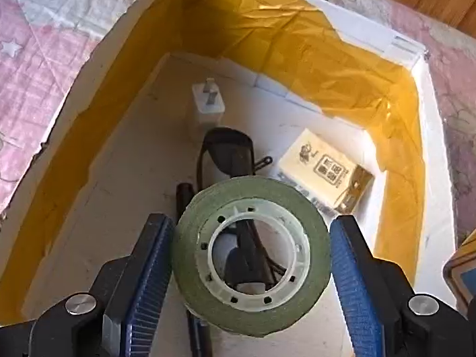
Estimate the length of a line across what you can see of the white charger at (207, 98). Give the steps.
Physical span ≈ 4.2 cm
Endpoints: (205, 132), (209, 77)
Span in pixels = √((209 − 205)² + (132 − 77)²) = 55 px
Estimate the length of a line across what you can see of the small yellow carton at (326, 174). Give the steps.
Physical span ≈ 7.2 cm
Endpoints: (289, 147), (361, 200)
Span in pixels = √((361 − 289)² + (200 − 147)²) = 89 px
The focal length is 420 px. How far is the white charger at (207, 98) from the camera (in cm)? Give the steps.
Distance from the camera = focal length × physical span / span in pixels = 420 × 4.2 / 55 = 32.1 cm
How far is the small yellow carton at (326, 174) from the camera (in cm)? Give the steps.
Distance from the camera = focal length × physical span / span in pixels = 420 × 7.2 / 89 = 34.0 cm
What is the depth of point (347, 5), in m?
0.544
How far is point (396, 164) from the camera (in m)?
0.308
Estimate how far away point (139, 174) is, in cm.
30.2
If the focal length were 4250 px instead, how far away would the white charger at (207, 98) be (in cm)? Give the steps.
Distance from the camera = focal length × physical span / span in pixels = 4250 × 4.2 / 55 = 324.5 cm
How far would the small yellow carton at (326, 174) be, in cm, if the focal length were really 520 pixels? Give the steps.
Distance from the camera = focal length × physical span / span in pixels = 520 × 7.2 / 89 = 42.1 cm
